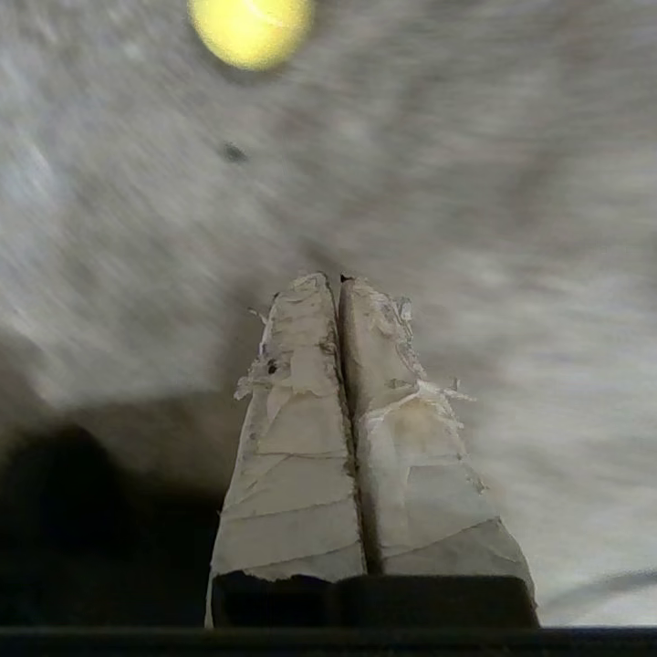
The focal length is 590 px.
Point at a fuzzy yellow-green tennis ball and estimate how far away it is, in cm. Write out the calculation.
Location: (251, 30)
Edges: (199, 35), (306, 35)
Size in pixels = 306 − 199 = 107 px
True size ≈ 6.1 cm
Distance = focal length × true size ÷ size in pixels = 590 × 6.1 ÷ 107 = 33.6 cm
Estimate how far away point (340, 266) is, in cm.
44.2
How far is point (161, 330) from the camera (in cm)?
49.0
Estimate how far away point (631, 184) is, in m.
0.389
